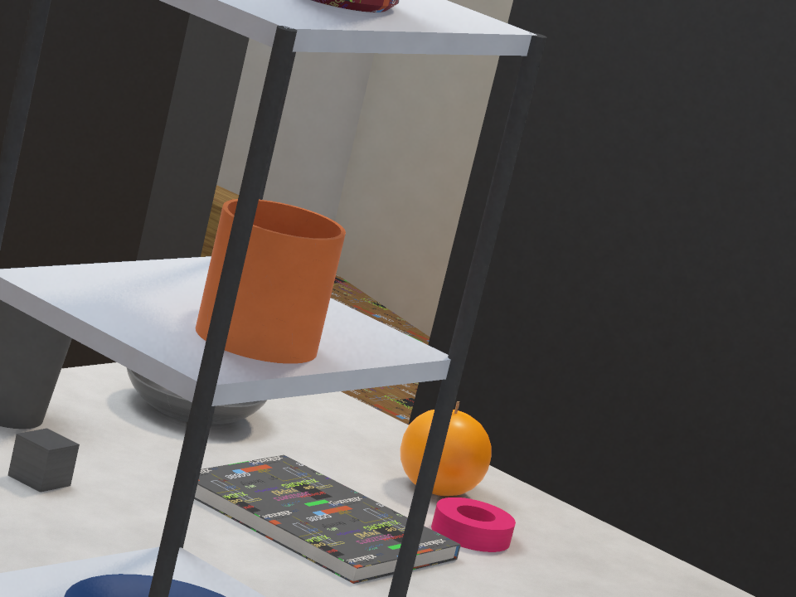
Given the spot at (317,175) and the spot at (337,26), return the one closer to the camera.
The spot at (337,26).
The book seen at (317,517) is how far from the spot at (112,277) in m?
Approximately 0.4 meters.
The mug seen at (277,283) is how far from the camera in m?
Approximately 1.8 meters.
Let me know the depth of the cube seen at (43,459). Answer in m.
Approximately 2.2 meters.
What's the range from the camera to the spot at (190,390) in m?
Approximately 1.7 meters.
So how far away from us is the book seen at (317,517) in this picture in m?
Approximately 2.2 meters.
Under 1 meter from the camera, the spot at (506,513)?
Nope.
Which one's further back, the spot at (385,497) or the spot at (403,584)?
The spot at (385,497).
